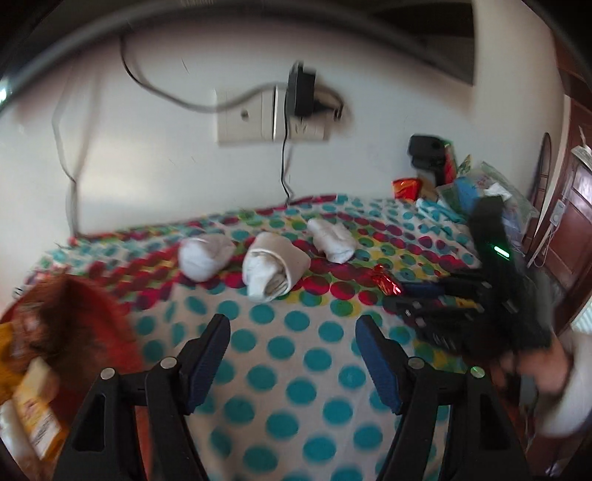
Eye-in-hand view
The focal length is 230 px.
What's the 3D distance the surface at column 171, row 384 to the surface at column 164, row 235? I'd say 302 mm.
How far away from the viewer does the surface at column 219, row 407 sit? Estimated at 139 mm.
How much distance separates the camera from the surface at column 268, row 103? Close to 272 mm.
